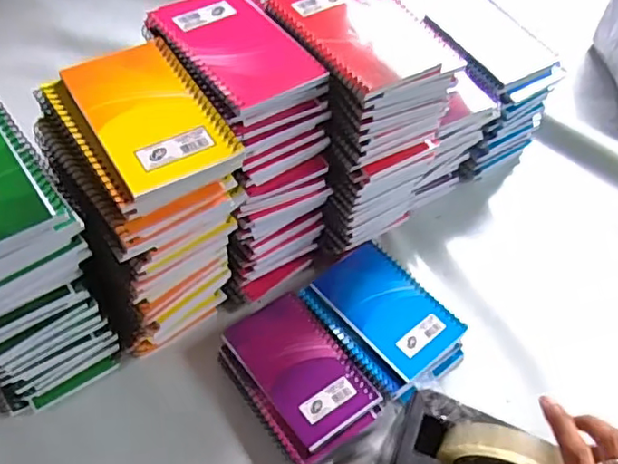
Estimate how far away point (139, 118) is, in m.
0.411
